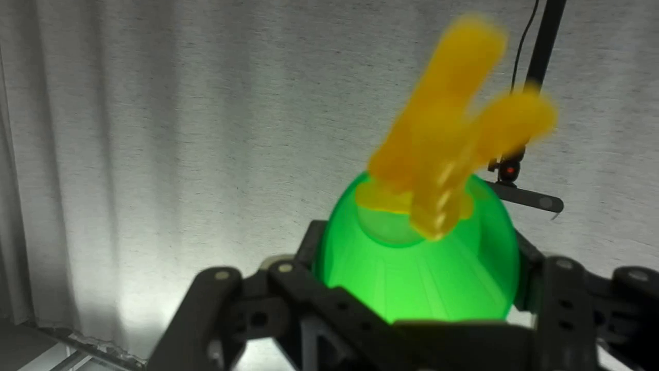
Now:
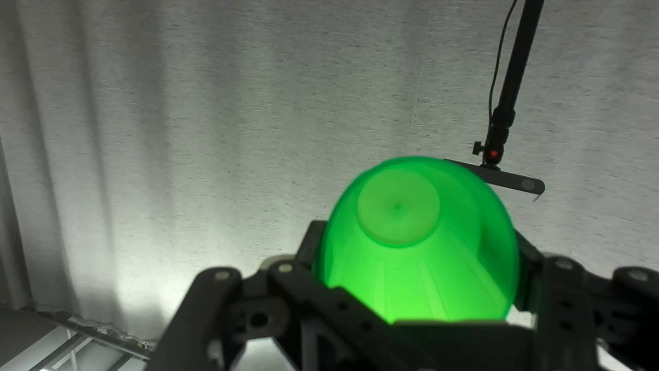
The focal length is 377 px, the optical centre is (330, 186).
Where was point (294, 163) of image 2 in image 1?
[304, 180]
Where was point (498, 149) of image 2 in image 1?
[514, 166]
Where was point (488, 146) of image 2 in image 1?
[504, 162]
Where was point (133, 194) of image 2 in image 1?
[141, 208]
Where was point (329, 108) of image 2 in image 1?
[340, 126]
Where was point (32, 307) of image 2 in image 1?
[33, 322]
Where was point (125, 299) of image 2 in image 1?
[127, 316]
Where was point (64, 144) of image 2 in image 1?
[75, 158]
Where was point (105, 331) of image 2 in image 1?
[105, 349]
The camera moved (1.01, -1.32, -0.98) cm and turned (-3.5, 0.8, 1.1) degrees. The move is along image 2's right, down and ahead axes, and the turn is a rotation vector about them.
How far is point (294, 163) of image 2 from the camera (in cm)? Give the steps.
Match in image 1: (304, 180)
Lens distortion: small
Corrected for the turn = (304, 180) rotated by (3.5, -0.8, -1.1) degrees = (298, 157)
Disparity in y = 157 − 163 = -6 px, too small to triangulate
Depth by eye ≈ 102.5 cm
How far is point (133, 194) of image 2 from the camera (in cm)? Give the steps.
Match in image 1: (141, 208)
Lens distortion: small
Corrected for the turn = (141, 208) rotated by (3.5, -0.8, -1.1) degrees = (135, 189)
Disparity in y = 189 − 194 = -5 px, too small to triangulate
Depth by eye ≈ 118.8 cm
